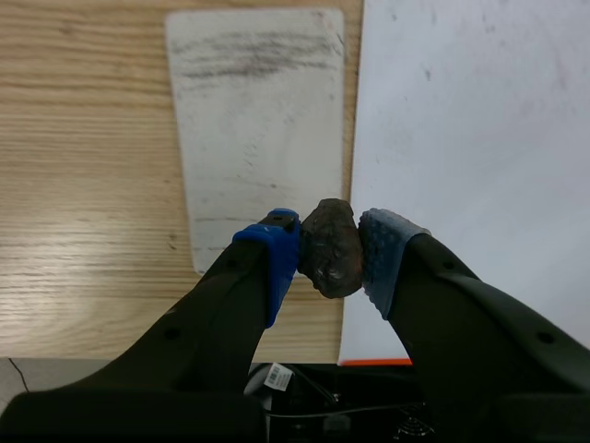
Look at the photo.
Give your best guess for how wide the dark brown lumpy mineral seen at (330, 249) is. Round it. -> 2 cm
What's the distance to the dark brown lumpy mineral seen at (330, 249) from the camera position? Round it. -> 13 cm
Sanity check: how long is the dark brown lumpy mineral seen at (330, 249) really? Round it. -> 4 cm
